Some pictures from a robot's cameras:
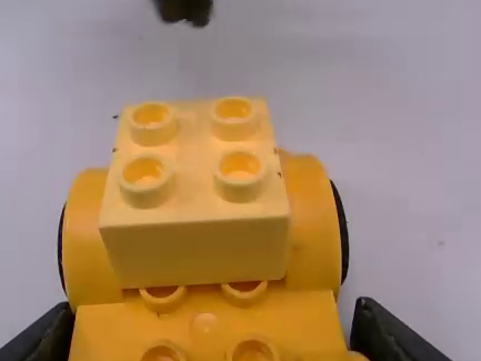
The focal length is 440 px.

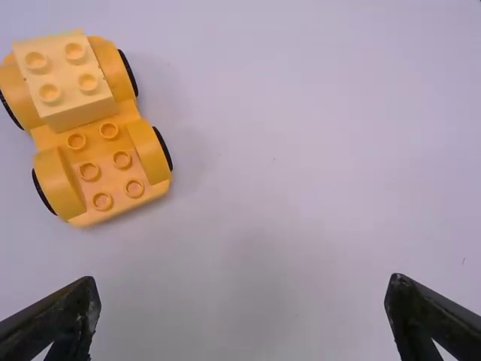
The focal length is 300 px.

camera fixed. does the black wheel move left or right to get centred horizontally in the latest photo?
Right.
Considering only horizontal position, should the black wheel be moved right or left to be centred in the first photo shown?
Left.
